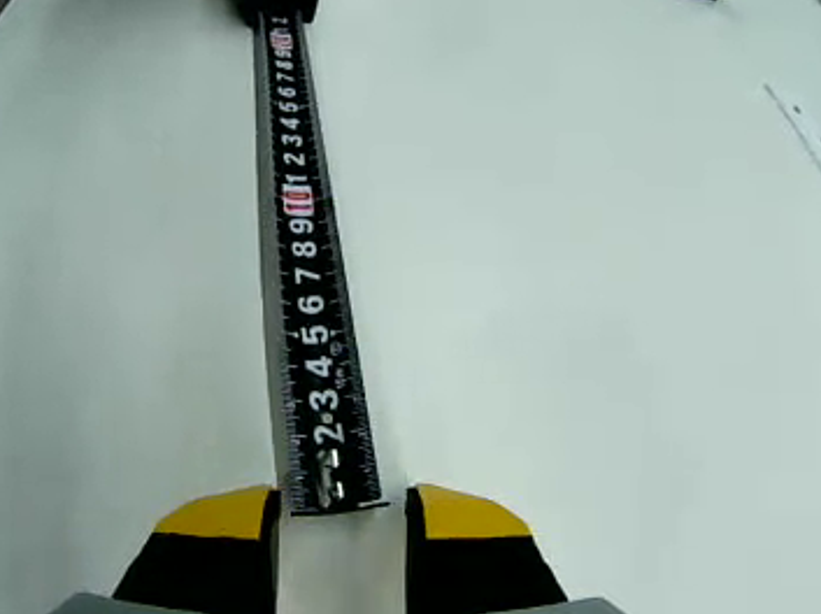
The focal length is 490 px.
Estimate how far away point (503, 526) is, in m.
0.09
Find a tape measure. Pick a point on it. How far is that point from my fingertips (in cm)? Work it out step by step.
Where the fingertips would meet: pixel (356, 469), depth ≈ 12.5 cm
Tape measure: pixel (308, 315), depth ≈ 15.1 cm
Ahead = object depth - fingertip depth = 15.1 - 12.5 = 2.6 cm
Right of the fingertips ≈ -1.5 cm
Down from the fingertips ≈ -4.0 cm
Distance = √(ahead² + right² + down²) = √(2.6² + (-1.5)² + (-4.0)²) = 5.0 cm
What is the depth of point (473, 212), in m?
0.19
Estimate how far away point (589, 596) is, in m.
0.12
